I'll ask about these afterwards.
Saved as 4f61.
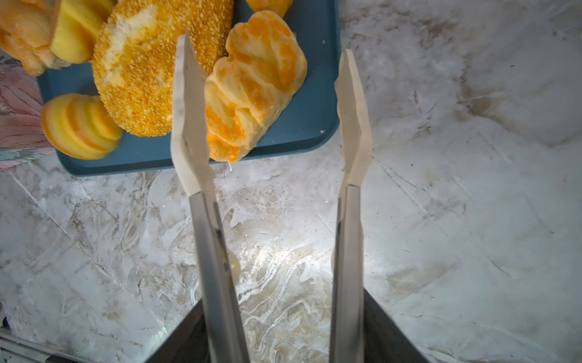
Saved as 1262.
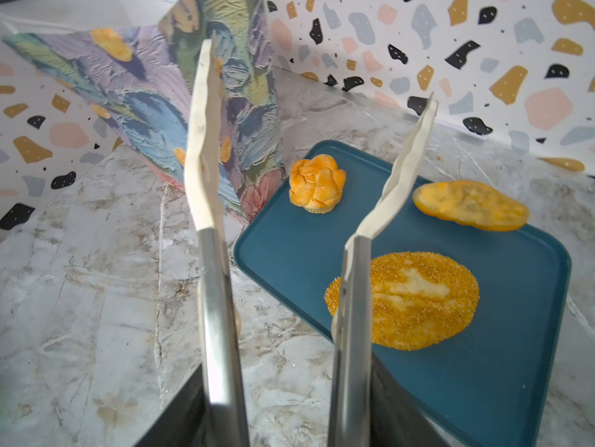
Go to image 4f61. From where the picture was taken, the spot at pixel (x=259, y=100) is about 14.7 cm away.
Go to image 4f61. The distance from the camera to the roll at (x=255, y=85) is 14.4 cm.
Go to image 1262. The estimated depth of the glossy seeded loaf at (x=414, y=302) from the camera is 25.8 cm.
